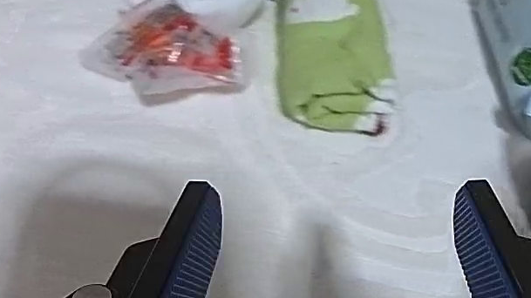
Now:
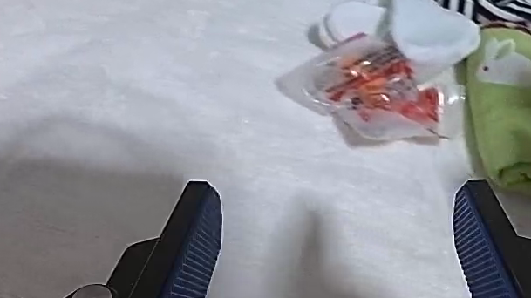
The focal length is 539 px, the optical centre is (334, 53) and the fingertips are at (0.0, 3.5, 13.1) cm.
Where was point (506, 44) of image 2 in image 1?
out of view
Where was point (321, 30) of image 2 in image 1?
[122, 3]
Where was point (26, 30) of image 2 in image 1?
out of view
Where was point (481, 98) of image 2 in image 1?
[288, 39]
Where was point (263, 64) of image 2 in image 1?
[72, 45]
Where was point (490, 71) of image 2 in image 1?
[298, 12]
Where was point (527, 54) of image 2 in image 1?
out of view
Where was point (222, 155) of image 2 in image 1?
[24, 130]
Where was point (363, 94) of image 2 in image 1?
[152, 54]
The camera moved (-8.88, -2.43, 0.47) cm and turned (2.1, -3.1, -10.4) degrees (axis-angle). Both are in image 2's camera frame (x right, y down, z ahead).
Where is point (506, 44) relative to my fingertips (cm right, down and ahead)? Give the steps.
Match in image 1: out of view, so can't triangulate
Estimated depth: about 30.9 cm
Right of the camera: about 10.2 cm
Down from the camera: about -0.5 cm
From the fingertips = (right, down, depth) - fingertips = (10.2, -0.5, 30.9) - (0.0, 3.5, 13.1) = (10.2, -4.0, 17.8) cm
Between the fingers? no
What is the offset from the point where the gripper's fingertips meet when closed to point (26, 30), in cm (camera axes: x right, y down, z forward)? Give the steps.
Match in image 1: out of view, so can't triangulate
Estimated depth: about 22.2 cm
Right of the camera: about -14.4 cm
Down from the camera: about -1.1 cm
From the fingertips = (right, down, depth) - fingertips = (-14.4, -1.1, 22.2) - (0.0, 3.5, 13.1) = (-14.4, -4.6, 9.1) cm
Between the fingers? no
